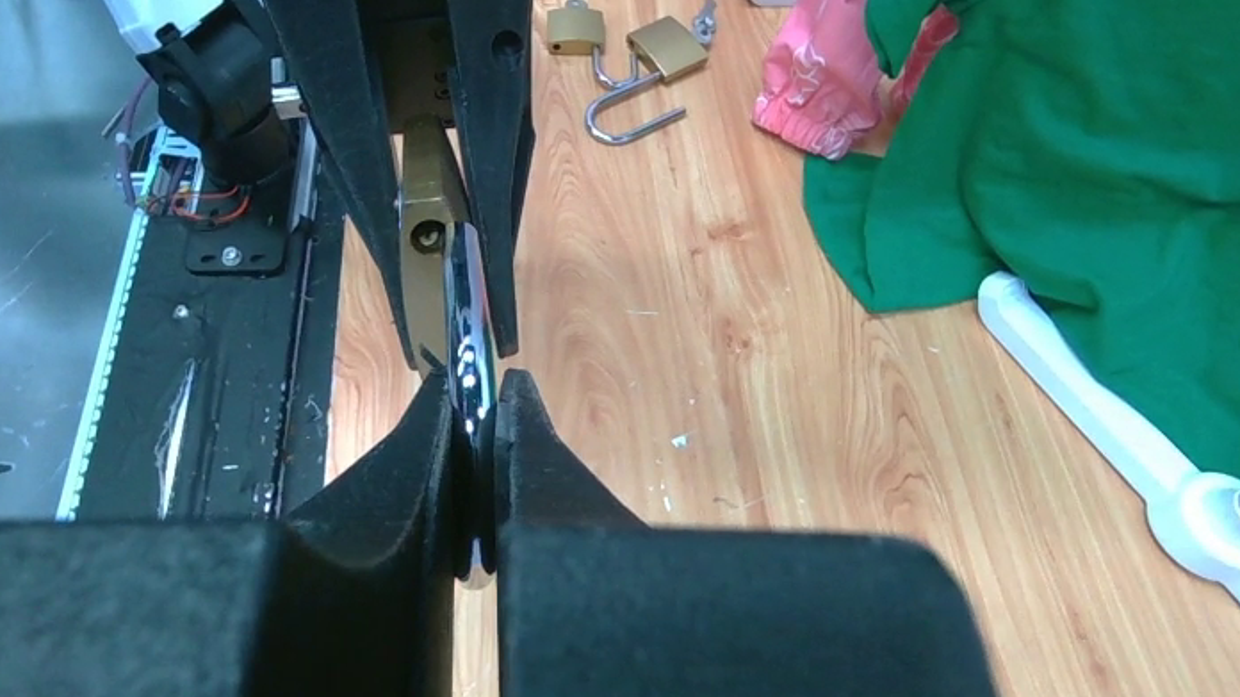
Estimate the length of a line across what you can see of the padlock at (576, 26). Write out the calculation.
Physical size ≈ 4.9 cm
Opposite edges: (547, 26), (604, 26)
Size in the image = 604 − 547 = 57 px
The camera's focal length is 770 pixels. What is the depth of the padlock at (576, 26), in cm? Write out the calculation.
Depth = focal length × physical size / size in the image = 770 × 4.9 / 57 = 66.2 cm
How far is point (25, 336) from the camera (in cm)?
51.8
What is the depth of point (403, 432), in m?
0.108
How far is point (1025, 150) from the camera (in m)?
0.466
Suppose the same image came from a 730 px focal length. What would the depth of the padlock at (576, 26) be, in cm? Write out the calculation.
Depth = focal length × physical size / size in the image = 730 × 4.9 / 57 = 62.8 cm
